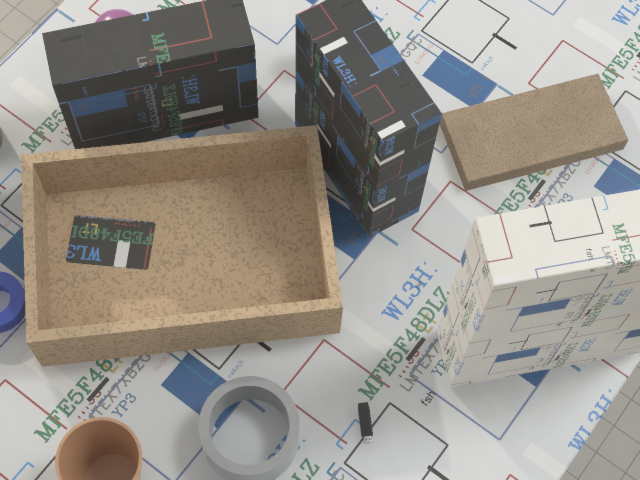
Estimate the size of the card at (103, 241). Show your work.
Physical size ≈ 8.6 cm
Edge pixels: (70, 238), (151, 246)
Size in pixels = √((151 − 70)² + (246 − 238)²) = 81 px
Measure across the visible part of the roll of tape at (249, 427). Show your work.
Physical size ≈ 9.4 cm
Edge pixels: (199, 427), (299, 427)
Size in pixels = 299 − 199 = 100 px
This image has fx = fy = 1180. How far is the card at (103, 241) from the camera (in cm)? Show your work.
Depth = focal length × physical size / size in pixels = 1180 × 8.6 / 81 = 125.3 cm
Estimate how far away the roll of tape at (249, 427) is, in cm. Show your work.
Depth = focal length × physical size / size in pixels = 1180 × 9.4 / 100 = 110.9 cm
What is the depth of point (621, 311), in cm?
105.1
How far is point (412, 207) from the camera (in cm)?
123.0
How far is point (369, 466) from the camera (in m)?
1.143
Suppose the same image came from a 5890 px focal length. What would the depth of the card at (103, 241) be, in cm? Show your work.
Depth = focal length × physical size / size in pixels = 5890 × 8.6 / 81 = 625.4 cm
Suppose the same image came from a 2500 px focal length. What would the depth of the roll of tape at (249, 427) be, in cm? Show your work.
Depth = focal length × physical size / size in pixels = 2500 × 9.4 / 100 = 235.0 cm
